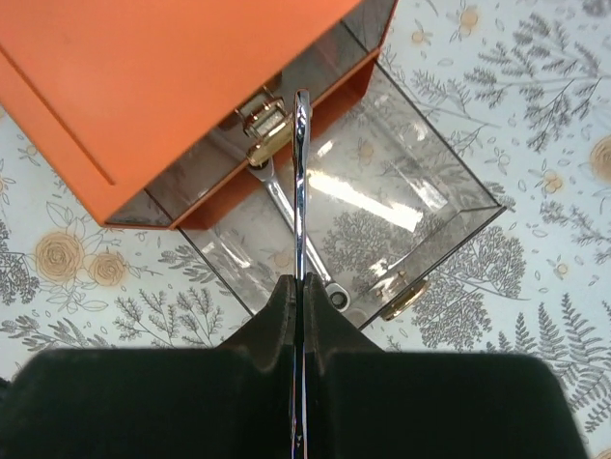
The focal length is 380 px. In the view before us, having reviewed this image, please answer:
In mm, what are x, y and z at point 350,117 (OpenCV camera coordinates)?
(35, -87, 294)

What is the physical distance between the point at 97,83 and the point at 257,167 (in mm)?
138

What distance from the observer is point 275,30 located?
5.90 inches

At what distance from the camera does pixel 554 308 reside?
0.938 feet

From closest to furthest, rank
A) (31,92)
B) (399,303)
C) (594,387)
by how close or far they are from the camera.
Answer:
(31,92), (399,303), (594,387)

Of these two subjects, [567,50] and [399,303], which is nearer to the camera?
[399,303]

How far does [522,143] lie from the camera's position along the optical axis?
0.951 ft

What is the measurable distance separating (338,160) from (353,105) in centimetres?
4.4

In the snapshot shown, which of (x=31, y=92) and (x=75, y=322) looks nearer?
(x=31, y=92)

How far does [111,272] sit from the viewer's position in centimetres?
29.8

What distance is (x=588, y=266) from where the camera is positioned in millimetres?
286

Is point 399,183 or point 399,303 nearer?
point 399,303

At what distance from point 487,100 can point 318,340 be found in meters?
0.28

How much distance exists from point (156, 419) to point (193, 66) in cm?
14.8

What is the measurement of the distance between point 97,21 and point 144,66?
0.090ft

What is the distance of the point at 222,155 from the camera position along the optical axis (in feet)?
0.61

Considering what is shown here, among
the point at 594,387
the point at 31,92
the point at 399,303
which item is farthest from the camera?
the point at 594,387

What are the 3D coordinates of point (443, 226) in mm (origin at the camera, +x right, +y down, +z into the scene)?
(106, -2, 290)

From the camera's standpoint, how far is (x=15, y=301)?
0.985 feet

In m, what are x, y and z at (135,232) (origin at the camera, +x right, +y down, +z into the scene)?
(-0.134, 0.002, 0.298)

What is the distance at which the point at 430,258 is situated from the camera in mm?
290

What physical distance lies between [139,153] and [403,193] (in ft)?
0.66

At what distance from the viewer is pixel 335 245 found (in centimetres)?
29.3
